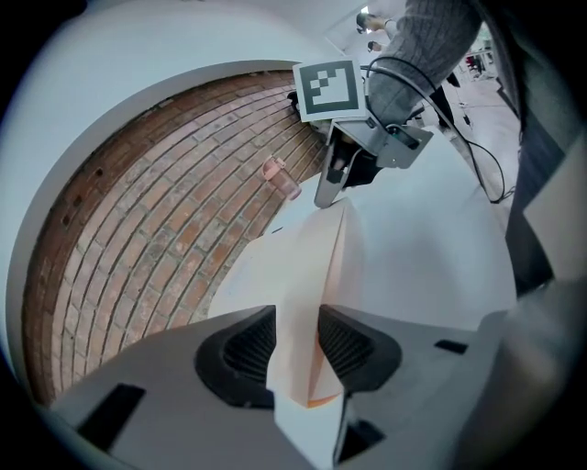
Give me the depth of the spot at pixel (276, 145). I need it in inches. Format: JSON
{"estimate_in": 24.7}
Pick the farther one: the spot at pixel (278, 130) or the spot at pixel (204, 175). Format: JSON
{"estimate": "spot at pixel (278, 130)"}
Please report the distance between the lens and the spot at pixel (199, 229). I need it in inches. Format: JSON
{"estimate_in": 15.7}
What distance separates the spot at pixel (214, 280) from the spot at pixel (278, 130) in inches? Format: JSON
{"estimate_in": 30.6}
